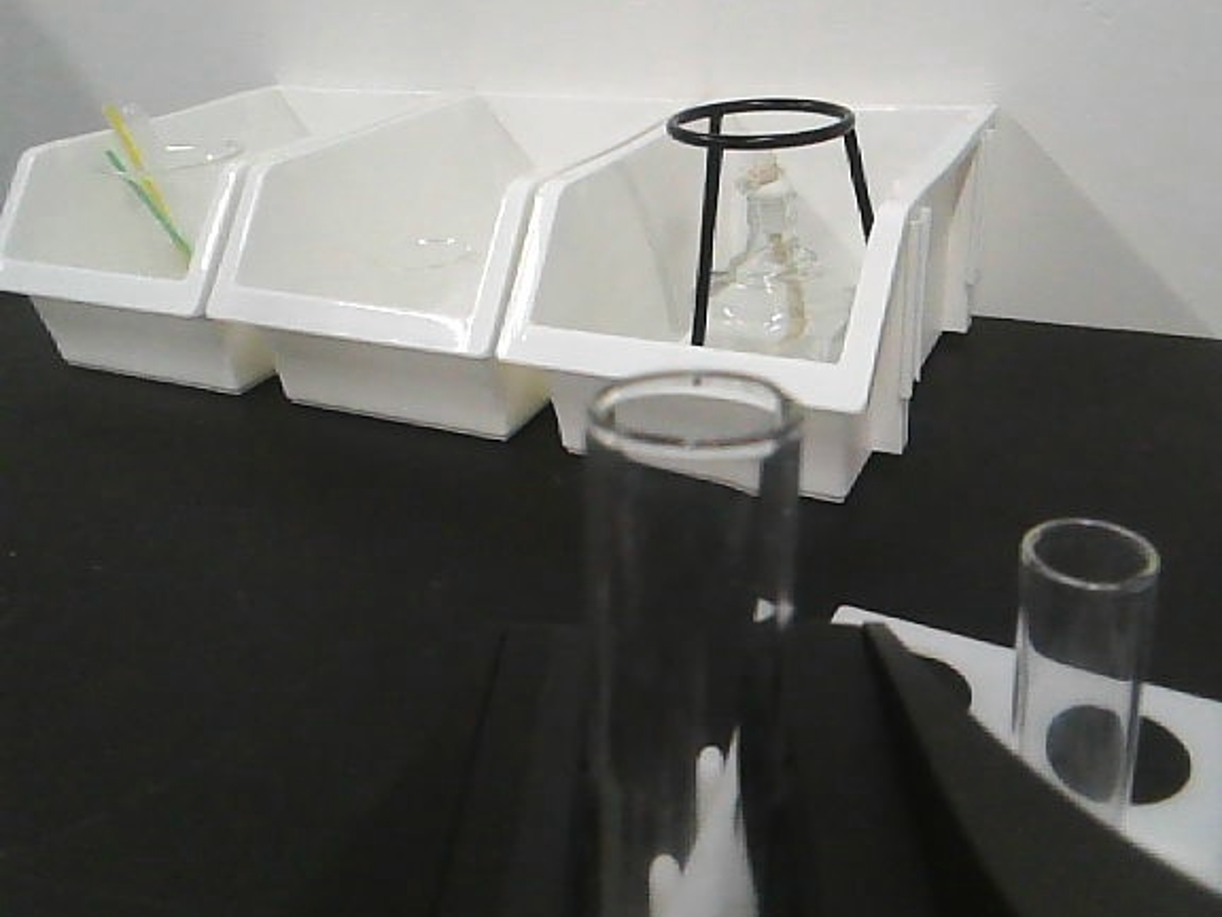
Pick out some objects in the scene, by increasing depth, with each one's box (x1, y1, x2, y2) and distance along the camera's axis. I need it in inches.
1. clear glass bottle: [706, 155, 819, 354]; 18.7 in
2. white plastic bin: [499, 106, 993, 501]; 18.8 in
3. black ring stand: [666, 98, 874, 346]; 19.4 in
4. white plastic bin: [0, 87, 429, 393]; 20.4 in
5. white plastic bin: [208, 93, 675, 439]; 22.0 in

